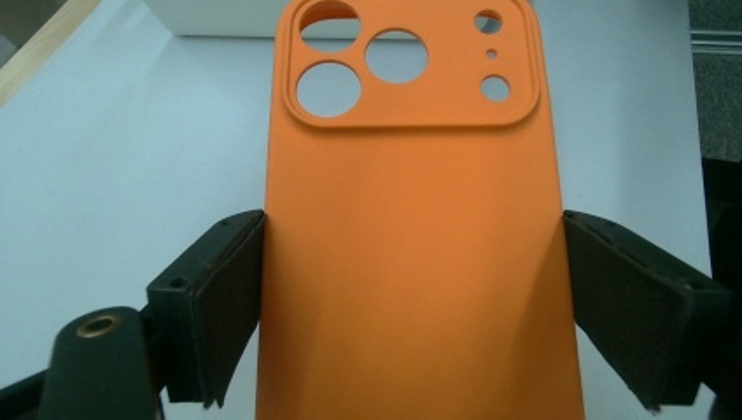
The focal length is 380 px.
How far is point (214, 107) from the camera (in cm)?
27.0
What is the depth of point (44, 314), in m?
0.214
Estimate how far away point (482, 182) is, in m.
0.085
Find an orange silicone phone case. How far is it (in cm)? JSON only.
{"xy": [419, 328], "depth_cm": 7.9}
